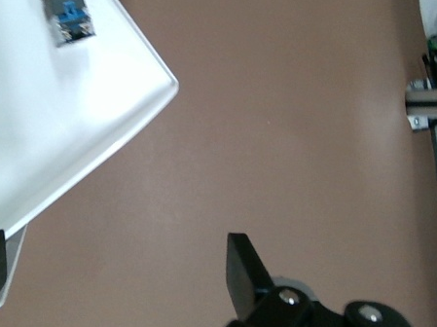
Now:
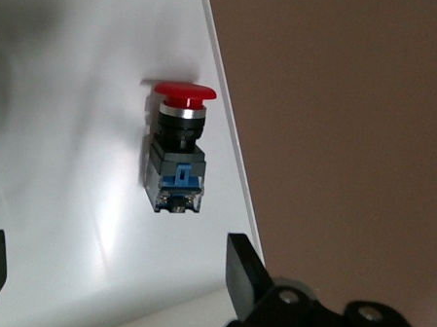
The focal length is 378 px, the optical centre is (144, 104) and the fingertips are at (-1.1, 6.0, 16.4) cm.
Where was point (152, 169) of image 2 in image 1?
[50, 15]
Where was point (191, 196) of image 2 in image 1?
[84, 24]
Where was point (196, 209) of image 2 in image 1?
[93, 33]
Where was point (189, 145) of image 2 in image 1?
out of view
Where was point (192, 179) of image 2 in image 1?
[78, 11]
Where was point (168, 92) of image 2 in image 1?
out of view
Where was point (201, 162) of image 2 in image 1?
out of view
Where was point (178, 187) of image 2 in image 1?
[72, 20]
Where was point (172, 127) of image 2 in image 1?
out of view
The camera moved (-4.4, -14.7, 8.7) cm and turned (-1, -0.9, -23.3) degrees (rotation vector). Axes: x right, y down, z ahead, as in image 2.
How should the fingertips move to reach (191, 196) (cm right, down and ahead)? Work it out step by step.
In image 1: (84, 24)
Lens distortion: small
Without the rotation = (84, 24) rotated by (1, 0.9, 23.3) degrees = (128, 1)
Shift in y = 1 - 196 = -195 px
Pixels from centre = 1 - 104 = -103 px
Depth = (focal length * move down - pixels from centre * move ahead) / shift = (378 * (-14.7) - (-103) * 8.7) / (-195) = (-5556.6 - (-896.1)) / (-195) = -4660.5 / (-195) = 23.9 cm
Right of the camera = (x - centre x) * depth / focal length = (191 - 144) * 23.9 / 378 = 3.0 cm
Down from the camera = (y - centre y) * depth / focal length = (196 - 104) * 23.9 / 378 = 5.8 cm
Offset = (right, down, depth) - fingertips = (3.0, 5.8, 23.9) - (-1.1, 6.0, 16.4) = (4.1, -0.2, 7.5) cm
Between the fingers? no
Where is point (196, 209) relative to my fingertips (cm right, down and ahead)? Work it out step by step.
In image 1: (93, 33)
Lens distortion: small
Without the rotation = (93, 33) rotated by (1, 0.9, 23.3) degrees = (132, 13)
Shift in y = 13 - 209 = -196 px
Pixels from centre = 13 - 104 = -91 px
Depth = (focal length * move down - pixels from centre * move ahead) / shift = (378 * (-14.7) - (-91) * 8.7) / (-196) = (-5556.6 - (-791.7)) / (-196) = -4764.9 / (-196) = 24.3 cm
Right of the camera = (x - centre x) * depth / focal length = (196 - 144) * 24.3 / 378 = 3.3 cm
Down from the camera = (y - centre y) * depth / focal length = (209 - 104) * 24.3 / 378 = 6.8 cm
Offset = (right, down, depth) - fingertips = (3.3, 6.8, 24.3) - (-1.1, 6.0, 16.4) = (4.4, 0.8, 7.9) cm
Between the fingers? no
